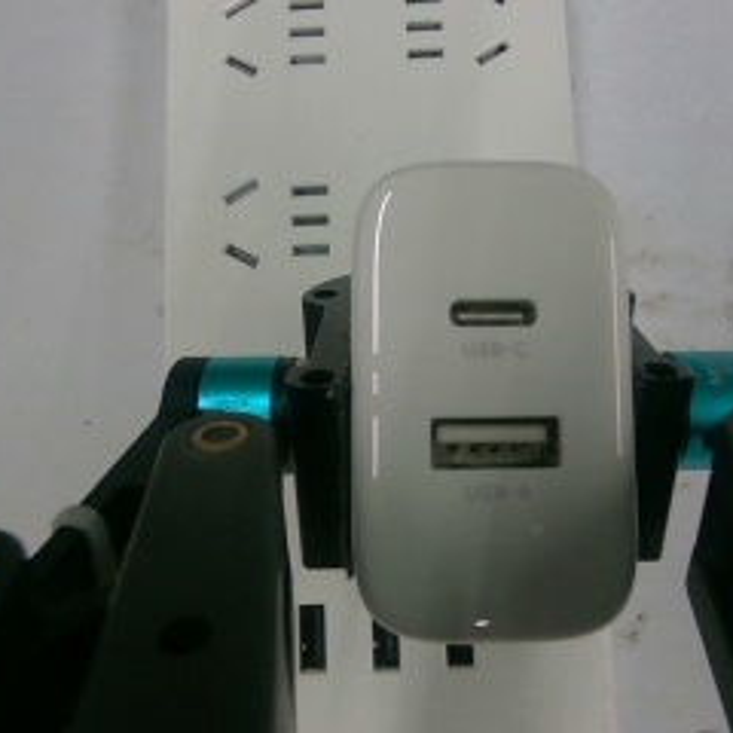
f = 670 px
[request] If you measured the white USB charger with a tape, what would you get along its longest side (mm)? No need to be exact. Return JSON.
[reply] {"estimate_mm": 59}
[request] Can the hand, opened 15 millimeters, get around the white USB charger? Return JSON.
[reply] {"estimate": false}
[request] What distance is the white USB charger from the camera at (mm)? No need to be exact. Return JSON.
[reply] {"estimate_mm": 80}
